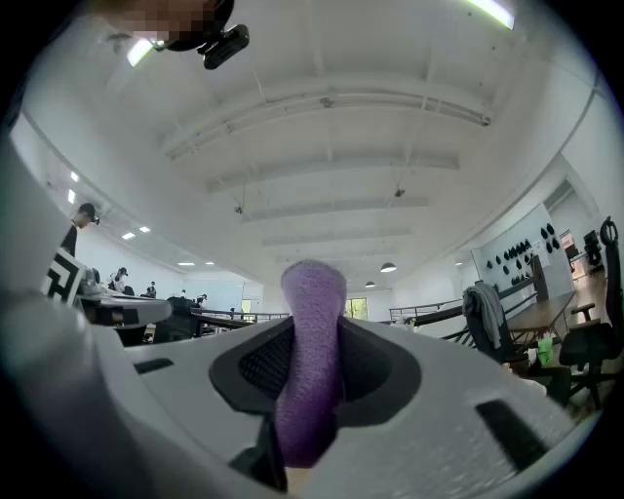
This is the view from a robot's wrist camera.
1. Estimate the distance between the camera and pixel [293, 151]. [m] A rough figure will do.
2.5 metres.
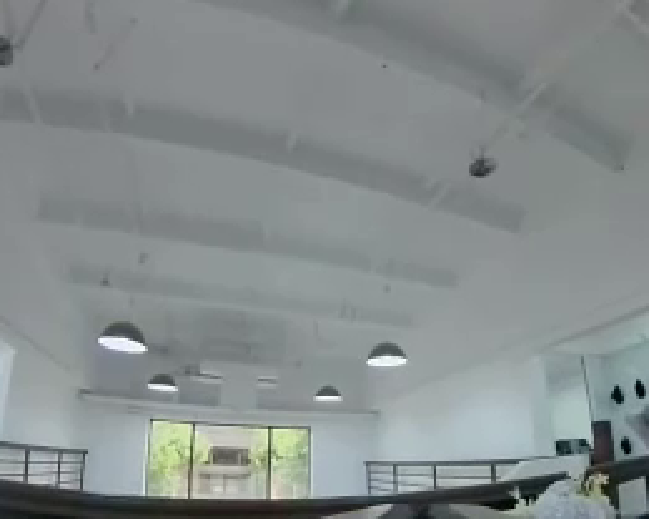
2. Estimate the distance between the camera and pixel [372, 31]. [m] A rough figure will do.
2.5 metres.
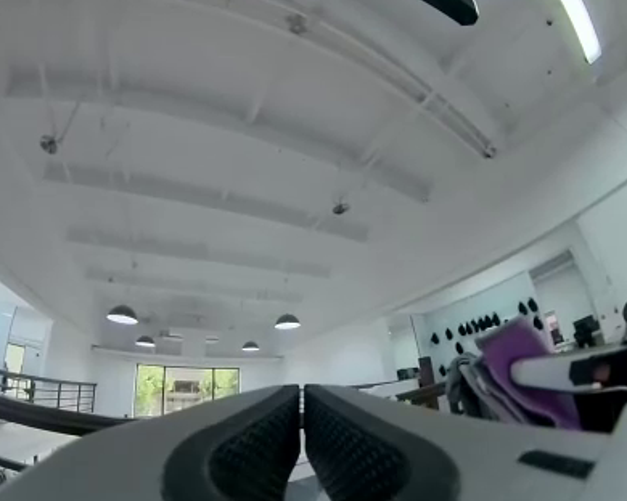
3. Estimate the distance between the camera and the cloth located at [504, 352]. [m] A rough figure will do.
0.2 metres.
